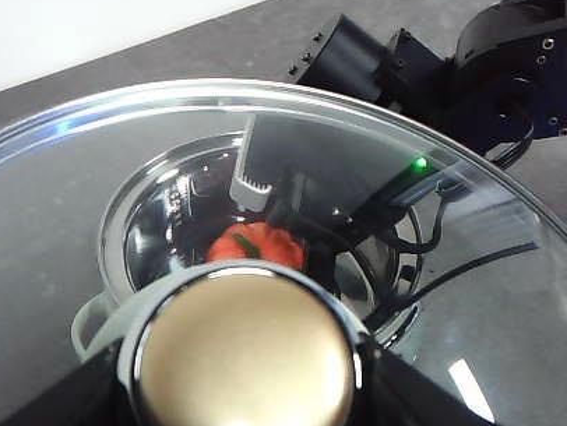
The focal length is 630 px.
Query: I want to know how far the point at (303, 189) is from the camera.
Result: 0.240 meters
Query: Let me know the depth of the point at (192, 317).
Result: 0.111 meters
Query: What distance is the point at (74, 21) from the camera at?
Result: 0.828 meters
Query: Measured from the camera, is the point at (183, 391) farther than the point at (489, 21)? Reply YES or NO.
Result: NO
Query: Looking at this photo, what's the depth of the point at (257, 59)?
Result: 0.883 meters
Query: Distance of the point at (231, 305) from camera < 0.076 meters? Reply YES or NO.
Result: NO
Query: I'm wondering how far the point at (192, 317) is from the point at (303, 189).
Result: 0.134 meters
